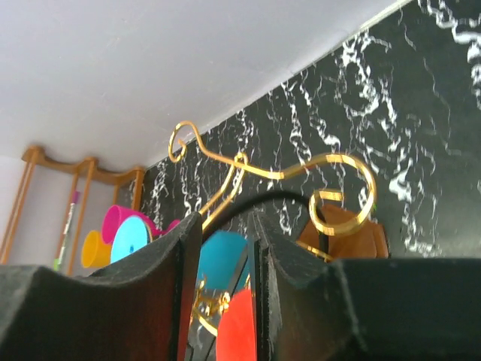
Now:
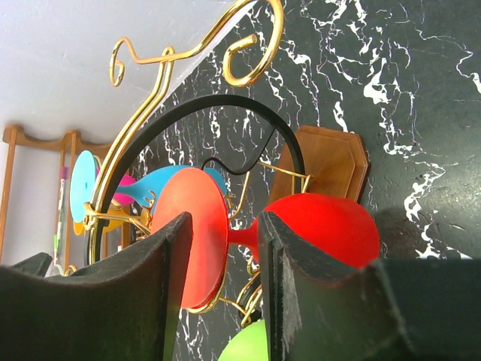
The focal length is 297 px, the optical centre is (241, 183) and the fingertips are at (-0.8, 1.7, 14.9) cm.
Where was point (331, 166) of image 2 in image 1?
[353, 250]
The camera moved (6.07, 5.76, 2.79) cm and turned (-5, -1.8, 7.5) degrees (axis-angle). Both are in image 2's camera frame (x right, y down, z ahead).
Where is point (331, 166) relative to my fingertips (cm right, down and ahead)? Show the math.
Match in image 1: (353, 250)
Lens distortion: small
Without the rotation = (353, 250) rotated by (5, 1.8, -7.5) degrees = (368, 208)
Parallax in y = 208 − 166 = 42 px
Pixels from centre = 208 − 183 = 25 px
Depth = (focal length × move down − pixels from centre × move ahead) / parallax = (297 × 5.76 − 25 × 2.79) / 42 = (1710.72 − 69.75) / 42 = 1640.97 / 42 = 39.1 cm
Right of the camera ≈ 12.0 cm
Down from the camera ≈ -2.2 cm
Offset = (right, down, depth) − fingertips = (12.0, -2.2, 39.1) − (-0.8, 1.7, 14.9) = (12.8, -3.9, 24.2) cm
Would closing now pinch that exact spot? no
